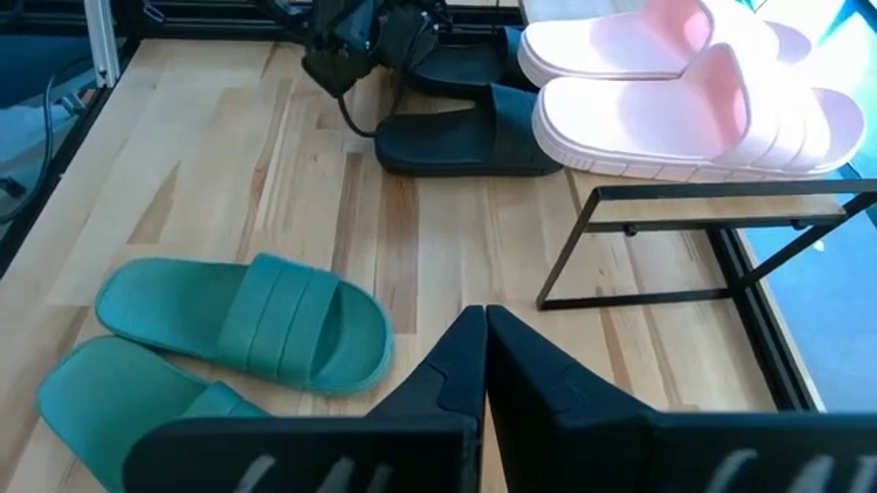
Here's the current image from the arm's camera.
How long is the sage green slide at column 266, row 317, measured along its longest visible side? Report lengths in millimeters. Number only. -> 256
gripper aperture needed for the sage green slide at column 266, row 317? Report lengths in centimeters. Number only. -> 9.7
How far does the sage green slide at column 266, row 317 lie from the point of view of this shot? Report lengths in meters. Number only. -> 0.355
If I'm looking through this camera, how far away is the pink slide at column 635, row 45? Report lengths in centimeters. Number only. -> 37.9
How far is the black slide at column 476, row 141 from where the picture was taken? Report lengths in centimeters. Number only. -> 51.4
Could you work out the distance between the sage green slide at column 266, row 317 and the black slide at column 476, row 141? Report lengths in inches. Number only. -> 11.7
